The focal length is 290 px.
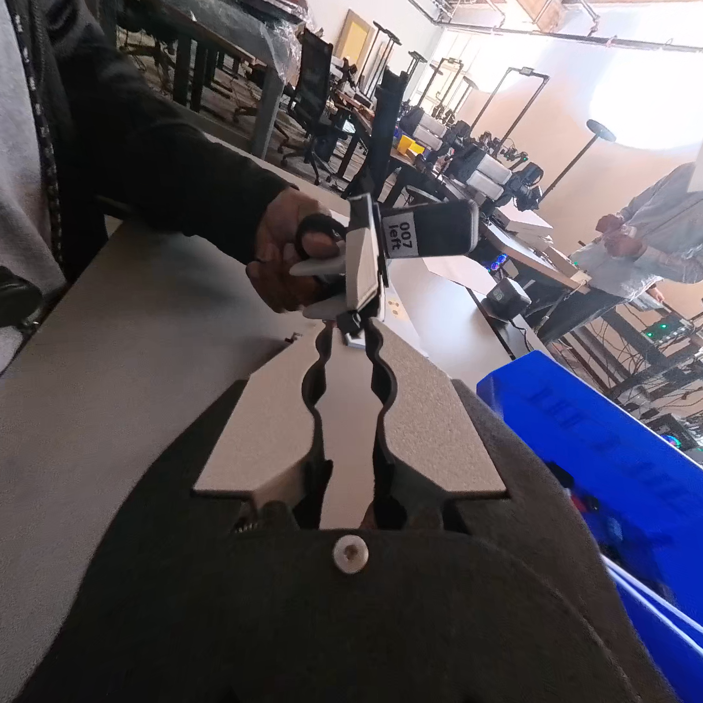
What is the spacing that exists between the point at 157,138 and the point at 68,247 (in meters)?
0.128

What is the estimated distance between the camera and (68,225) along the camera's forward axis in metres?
0.257

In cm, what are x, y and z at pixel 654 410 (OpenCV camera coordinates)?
(244.8, 47.8, 238.6)

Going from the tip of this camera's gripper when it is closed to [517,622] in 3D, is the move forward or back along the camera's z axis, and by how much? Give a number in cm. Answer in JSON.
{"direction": "back", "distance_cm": 10.9}

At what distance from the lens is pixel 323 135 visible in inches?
124.63

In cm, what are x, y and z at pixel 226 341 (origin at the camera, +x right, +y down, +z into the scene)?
(-11.0, -0.9, 25.9)

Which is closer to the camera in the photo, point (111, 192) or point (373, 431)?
point (373, 431)

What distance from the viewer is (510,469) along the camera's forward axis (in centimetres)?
6.9

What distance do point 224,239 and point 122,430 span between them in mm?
195

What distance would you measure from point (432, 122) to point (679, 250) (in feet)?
4.333

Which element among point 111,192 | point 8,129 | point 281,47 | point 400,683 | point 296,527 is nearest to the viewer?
point 400,683

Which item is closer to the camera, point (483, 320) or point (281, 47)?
point (483, 320)

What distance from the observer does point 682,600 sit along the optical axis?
0.303 meters

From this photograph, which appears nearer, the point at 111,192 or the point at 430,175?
the point at 111,192

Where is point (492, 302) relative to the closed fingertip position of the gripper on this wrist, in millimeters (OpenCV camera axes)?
(316, -94, 507)

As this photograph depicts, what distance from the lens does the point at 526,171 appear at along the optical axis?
49.72 inches

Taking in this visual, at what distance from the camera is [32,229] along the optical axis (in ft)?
0.629

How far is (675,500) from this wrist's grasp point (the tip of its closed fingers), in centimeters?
45.6

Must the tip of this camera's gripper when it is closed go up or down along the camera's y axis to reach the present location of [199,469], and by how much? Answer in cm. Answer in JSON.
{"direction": "down", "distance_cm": 4.2}

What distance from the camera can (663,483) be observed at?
0.335 metres

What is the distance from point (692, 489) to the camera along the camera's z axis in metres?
0.326

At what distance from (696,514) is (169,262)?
0.633 meters

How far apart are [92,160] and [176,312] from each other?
18.6 centimetres

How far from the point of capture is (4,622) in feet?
0.388

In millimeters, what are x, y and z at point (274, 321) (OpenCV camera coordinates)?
(-80, -31, 305)

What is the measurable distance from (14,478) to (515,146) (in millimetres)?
6020

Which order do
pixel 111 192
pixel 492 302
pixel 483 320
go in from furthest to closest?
pixel 492 302 > pixel 483 320 > pixel 111 192
